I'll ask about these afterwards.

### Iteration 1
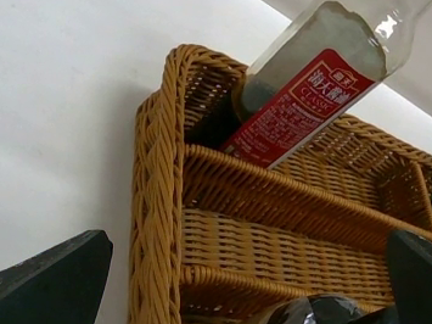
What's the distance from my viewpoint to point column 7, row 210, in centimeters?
28.6 cm

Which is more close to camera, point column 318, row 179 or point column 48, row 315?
point column 48, row 315

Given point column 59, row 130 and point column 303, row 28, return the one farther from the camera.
point column 59, row 130


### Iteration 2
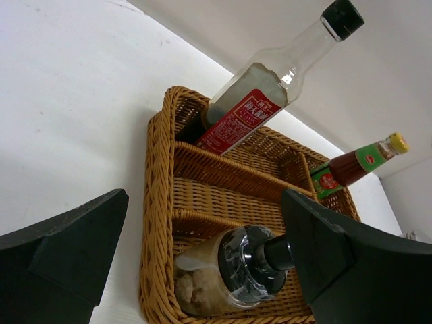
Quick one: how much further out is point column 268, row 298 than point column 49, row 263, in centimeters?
11.5 cm

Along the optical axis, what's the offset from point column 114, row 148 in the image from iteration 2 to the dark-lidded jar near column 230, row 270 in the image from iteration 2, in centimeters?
-12.4 cm

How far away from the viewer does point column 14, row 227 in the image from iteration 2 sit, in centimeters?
22.2 cm


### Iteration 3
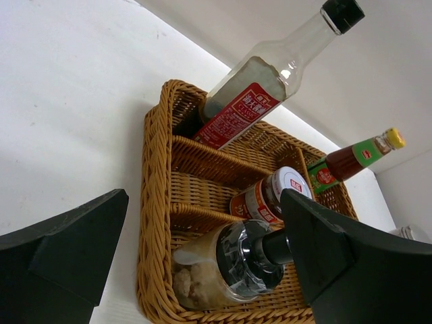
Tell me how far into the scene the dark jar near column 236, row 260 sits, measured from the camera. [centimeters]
19.2 cm

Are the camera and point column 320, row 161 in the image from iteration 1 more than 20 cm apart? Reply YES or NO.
YES

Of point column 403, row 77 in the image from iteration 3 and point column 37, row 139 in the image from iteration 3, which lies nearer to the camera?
point column 37, row 139 in the image from iteration 3

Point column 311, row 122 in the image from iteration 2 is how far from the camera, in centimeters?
74.1 cm

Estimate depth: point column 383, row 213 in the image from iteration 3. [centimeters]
76.0 cm

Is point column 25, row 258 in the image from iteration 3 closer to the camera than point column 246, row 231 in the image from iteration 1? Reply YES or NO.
YES

